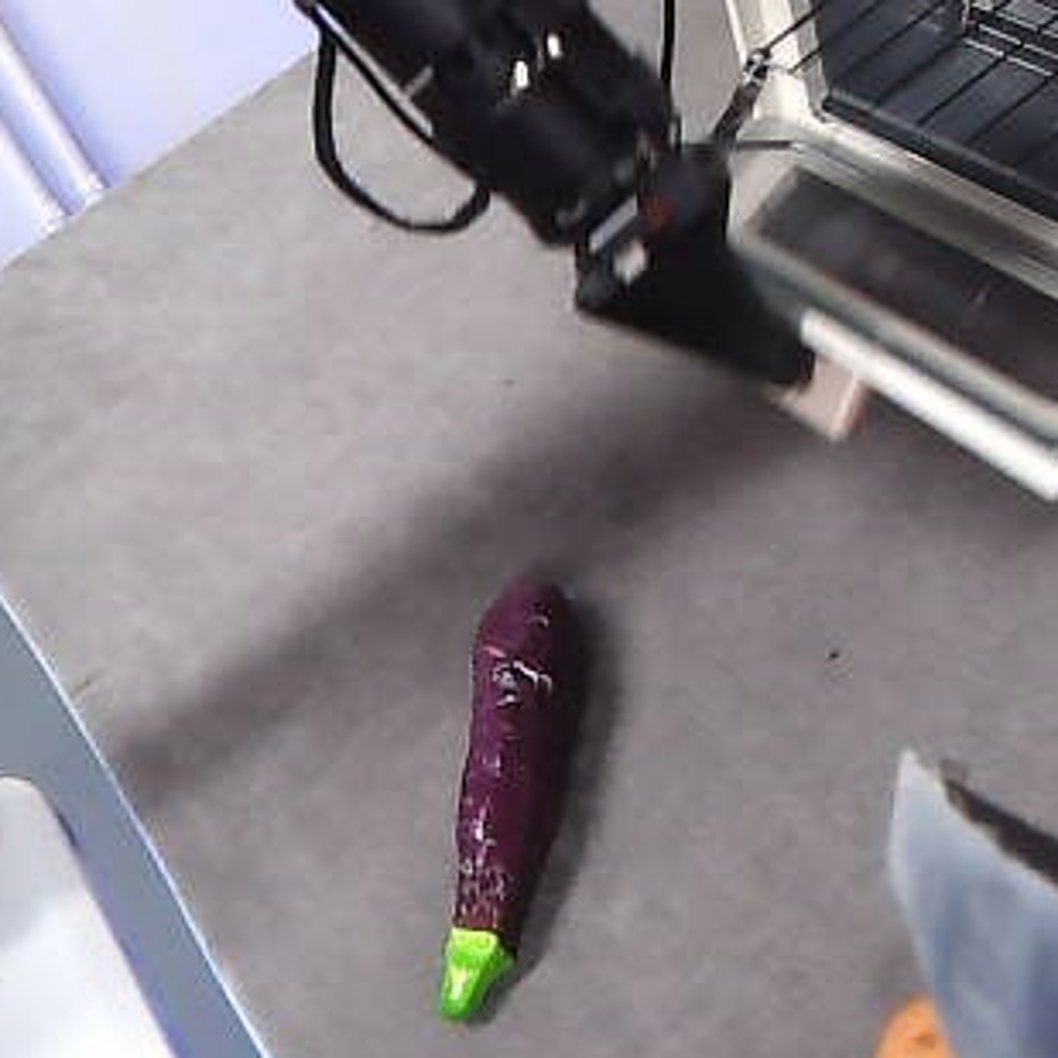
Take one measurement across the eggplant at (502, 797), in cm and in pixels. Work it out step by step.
True size ≈ 3.8 cm
Opposite edges: (461, 793), (563, 803)
Size in the image = √((563 - 461)² + (803 - 793)²) = 102 px
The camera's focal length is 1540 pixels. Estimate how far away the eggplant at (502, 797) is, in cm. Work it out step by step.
Depth = focal length · true size / size in the image = 1540 · 3.8 / 102 = 57.4 cm
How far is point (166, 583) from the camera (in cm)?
71.9
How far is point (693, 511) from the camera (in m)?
0.641
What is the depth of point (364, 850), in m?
0.595
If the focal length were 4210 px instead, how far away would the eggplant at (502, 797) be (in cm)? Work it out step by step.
Depth = focal length · true size / size in the image = 4210 · 3.8 / 102 = 156.8 cm
